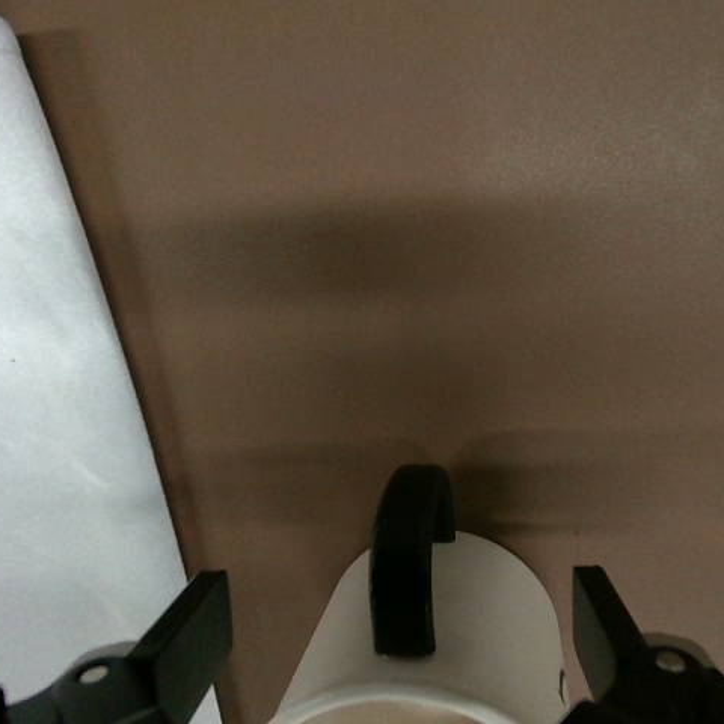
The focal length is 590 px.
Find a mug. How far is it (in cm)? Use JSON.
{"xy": [475, 628], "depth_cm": 16.7}
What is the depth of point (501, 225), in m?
0.187
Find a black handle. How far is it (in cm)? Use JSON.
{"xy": [412, 555], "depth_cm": 14.6}
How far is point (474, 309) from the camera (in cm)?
19.5
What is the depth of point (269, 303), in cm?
20.3
